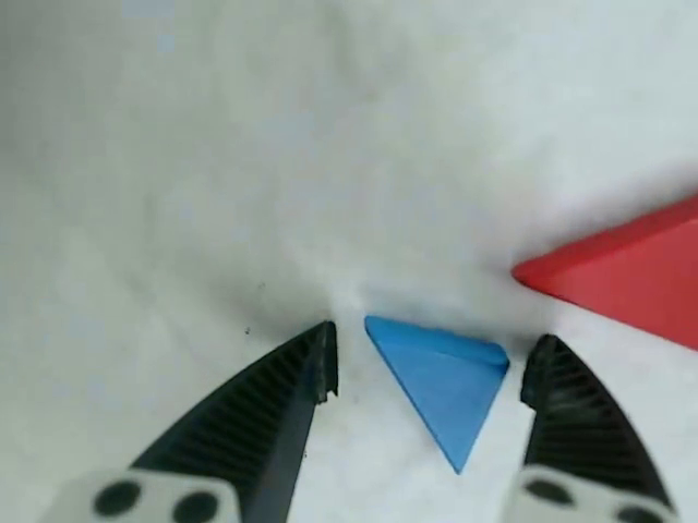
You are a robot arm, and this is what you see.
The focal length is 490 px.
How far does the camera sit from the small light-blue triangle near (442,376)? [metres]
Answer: 0.121 m
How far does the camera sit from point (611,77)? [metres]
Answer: 0.095 m
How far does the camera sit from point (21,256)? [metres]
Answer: 0.115 m
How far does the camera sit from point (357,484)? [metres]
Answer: 0.149 m
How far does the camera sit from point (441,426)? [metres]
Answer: 0.123 m
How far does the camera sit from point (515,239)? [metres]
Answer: 0.112 m
